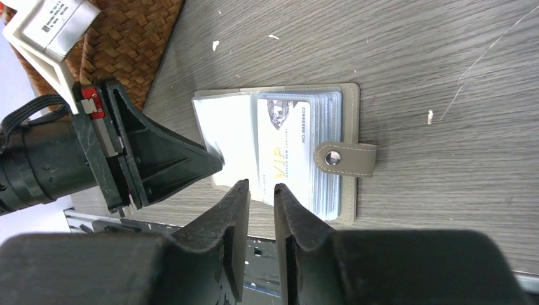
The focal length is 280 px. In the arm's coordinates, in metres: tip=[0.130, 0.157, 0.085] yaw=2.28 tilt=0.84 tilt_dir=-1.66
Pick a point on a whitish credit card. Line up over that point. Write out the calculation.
Whitish credit card: at (285, 157)
Going straight down, the gripper lands at: (312, 161)
Gap right in the image ≈ -0.024 m
Gap up in the image ≈ -0.002 m
Image right, in the arm's axes = (cos(yaw), sin(yaw)) = (cos(2.28), sin(2.28)) = (-0.651, 0.759)
Image up, in the arm's axes = (-sin(yaw), cos(yaw)) = (-0.759, -0.651)
Move = gap right × image right + gap up × image up = -0.024 × (-0.651, 0.759) + (-0.002) × (-0.759, -0.651) = (0.017, -0.017) m
Goal = tip + move = (0.130, 0.157) + (0.017, -0.017) = (0.147, 0.140) m
Distance to move = √(0.017² + (-0.017)²) = 0.024 m
Lined up already (within 0.02 m)? 0.024 ≥ 0.02, so no
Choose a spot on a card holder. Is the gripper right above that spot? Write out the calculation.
Card holder: at (345, 158)
Going straight down, the gripper lands at: (312, 161)
Gap right in the image ≈ 0.023 m
Gap up in the image ≈ 0.007 m
Image right, in the arm's axes = (cos(yaw), sin(yaw)) = (cos(2.28), sin(2.28)) = (-0.651, 0.759)
Image up, in the arm's axes = (-sin(yaw), cos(yaw)) = (-0.759, -0.651)
Move = gap right × image right + gap up × image up = 0.023 × (-0.651, 0.759) + 0.007 × (-0.759, -0.651) = (-0.020, 0.013) m
Goal = tip + move = (0.130, 0.157) + (-0.020, 0.013) = (0.110, 0.170) m
Distance to move = √((-0.020)² + 0.013²) = 0.024 m
Lined up (within 0.02 m)? 0.024 ≥ 0.02, so no
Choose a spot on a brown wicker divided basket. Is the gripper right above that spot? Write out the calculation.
Brown wicker divided basket: at (118, 50)
Going straight down, the gripper lands at: (312, 161)
Gap right in the image ≈ -0.185 m
Gap up in the image ≈ 0.078 m
Image right, in the arm's axes = (cos(yaw), sin(yaw)) = (cos(2.28), sin(2.28)) = (-0.651, 0.759)
Image up, in the arm's axes = (-sin(yaw), cos(yaw)) = (-0.759, -0.651)
Move = gap right × image right + gap up × image up = -0.185 × (-0.651, 0.759) + 0.078 × (-0.759, -0.651) = (0.061, -0.191) m
Goal = tip + move = (0.130, 0.157) + (0.061, -0.191) = (0.191, -0.034) m
Distance to move = √(0.061² + (-0.191)²) = 0.201 m
Lined up (within 0.02 m)? 0.201 ≥ 0.02, so no
